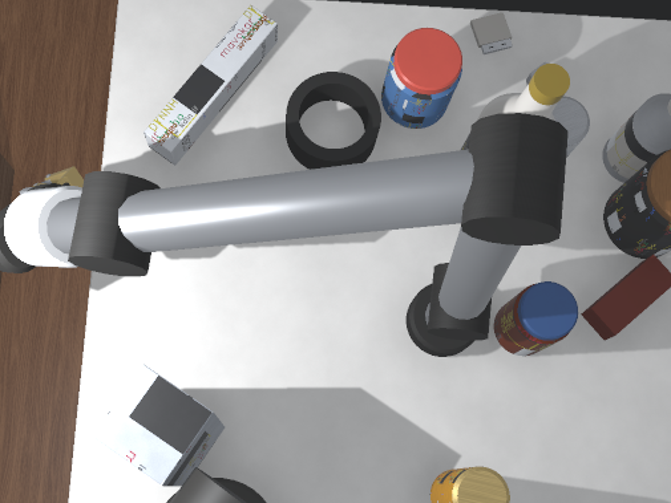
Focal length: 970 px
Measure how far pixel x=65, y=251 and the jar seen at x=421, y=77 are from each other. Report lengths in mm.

About 427 mm

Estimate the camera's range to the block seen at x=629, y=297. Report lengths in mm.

About 1029 mm

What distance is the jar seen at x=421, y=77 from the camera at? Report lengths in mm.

About 996 mm

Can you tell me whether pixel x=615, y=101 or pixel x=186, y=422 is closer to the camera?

Pixel x=186, y=422

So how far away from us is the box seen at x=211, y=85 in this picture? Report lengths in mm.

About 1046 mm

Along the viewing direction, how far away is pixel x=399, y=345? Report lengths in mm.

About 1038 mm

